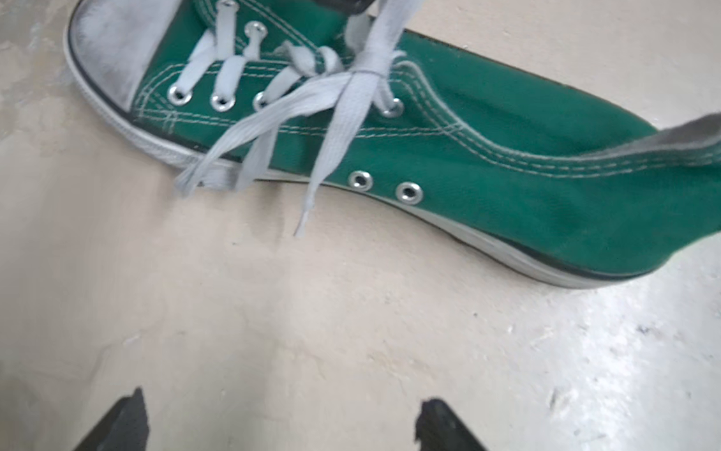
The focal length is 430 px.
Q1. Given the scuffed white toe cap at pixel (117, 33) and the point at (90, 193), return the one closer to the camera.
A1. The scuffed white toe cap at pixel (117, 33)

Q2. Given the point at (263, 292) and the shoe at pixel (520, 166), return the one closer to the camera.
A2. The shoe at pixel (520, 166)

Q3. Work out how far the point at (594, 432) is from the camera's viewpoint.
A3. 18.3 cm

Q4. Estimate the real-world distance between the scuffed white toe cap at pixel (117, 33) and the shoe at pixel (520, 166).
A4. 16.6 cm

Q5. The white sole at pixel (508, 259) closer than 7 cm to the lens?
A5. No

